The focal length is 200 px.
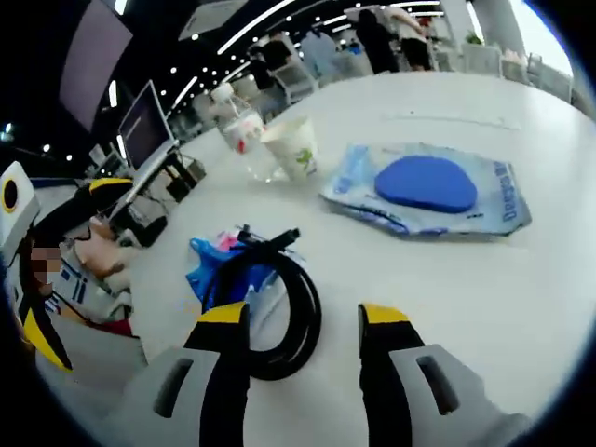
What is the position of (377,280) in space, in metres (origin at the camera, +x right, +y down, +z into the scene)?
(0.058, 0.047, 0.139)

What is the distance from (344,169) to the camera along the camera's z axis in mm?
216

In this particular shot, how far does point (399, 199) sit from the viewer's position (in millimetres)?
170

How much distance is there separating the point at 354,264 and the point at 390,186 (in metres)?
0.087

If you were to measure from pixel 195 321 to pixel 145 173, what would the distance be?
17.07 inches

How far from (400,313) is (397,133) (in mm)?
281

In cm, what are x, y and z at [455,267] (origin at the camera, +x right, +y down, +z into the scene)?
(11.6, 3.6, 11.3)

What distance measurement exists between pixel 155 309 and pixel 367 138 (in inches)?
17.25

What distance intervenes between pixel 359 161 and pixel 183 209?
42.3 cm

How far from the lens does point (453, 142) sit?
7.97 inches

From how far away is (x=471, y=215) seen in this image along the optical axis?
12.6 centimetres

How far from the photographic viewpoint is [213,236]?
28.2 centimetres

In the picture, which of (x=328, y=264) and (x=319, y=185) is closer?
(x=328, y=264)

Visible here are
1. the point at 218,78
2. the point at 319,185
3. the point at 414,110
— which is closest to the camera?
the point at 319,185

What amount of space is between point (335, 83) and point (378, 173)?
0.932 metres

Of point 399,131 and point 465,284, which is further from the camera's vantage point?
point 399,131

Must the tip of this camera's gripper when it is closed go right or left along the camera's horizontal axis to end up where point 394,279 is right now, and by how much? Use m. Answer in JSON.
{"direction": "right", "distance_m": 0.059}

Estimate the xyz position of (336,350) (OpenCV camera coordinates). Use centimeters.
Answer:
(2.4, 9.1, 11.4)

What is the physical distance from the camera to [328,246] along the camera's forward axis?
18.2cm

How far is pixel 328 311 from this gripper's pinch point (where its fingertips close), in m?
0.020

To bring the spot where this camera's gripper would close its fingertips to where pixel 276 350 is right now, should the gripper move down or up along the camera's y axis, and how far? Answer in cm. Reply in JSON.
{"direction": "down", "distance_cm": 3.4}

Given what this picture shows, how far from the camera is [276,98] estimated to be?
2479 millimetres

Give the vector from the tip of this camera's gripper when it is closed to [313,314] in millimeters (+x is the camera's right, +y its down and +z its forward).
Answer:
(-4, 7, -8)

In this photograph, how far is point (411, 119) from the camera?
286 millimetres

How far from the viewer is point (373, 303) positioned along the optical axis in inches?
5.04

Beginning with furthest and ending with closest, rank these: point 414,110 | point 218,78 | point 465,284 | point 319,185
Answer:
point 218,78 > point 414,110 > point 319,185 > point 465,284

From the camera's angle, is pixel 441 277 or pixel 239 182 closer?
pixel 441 277
